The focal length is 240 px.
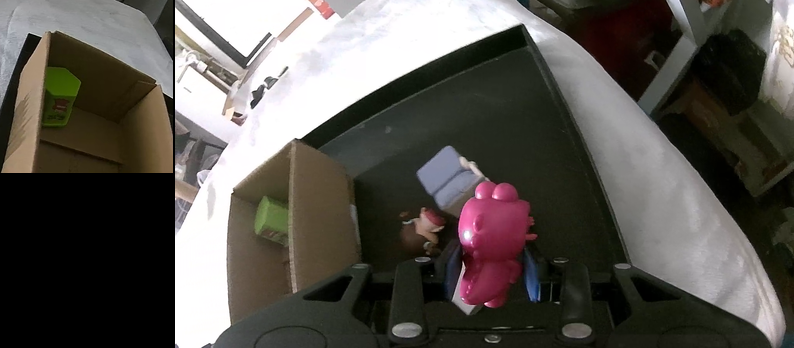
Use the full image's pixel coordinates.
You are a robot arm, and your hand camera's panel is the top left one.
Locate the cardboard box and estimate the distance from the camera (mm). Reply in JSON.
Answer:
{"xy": [150, 159], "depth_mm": 249}

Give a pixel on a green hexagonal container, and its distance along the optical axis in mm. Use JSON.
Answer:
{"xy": [60, 98], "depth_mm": 239}

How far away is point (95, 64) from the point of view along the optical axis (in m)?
0.266

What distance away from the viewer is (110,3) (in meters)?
0.681

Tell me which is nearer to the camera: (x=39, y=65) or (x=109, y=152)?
(x=39, y=65)

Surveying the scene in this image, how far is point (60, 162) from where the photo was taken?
0.243m

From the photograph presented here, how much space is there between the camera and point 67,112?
0.831 feet

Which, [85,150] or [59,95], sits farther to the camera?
[85,150]

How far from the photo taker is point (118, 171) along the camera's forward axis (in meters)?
0.278

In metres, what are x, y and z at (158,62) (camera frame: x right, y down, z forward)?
(0.173, -0.062, 0.565)

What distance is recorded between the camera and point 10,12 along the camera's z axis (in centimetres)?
43.7

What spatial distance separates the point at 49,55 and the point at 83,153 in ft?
0.368

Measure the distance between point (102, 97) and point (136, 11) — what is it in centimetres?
52.7

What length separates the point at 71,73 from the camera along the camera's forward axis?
0.889 ft

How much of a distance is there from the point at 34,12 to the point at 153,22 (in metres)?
0.538

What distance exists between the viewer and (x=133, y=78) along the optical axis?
27.9 cm

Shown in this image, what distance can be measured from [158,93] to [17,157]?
0.601ft

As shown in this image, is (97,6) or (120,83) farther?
(97,6)

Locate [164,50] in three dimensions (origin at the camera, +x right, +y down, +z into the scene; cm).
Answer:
(21.3, -10.2, 63.3)
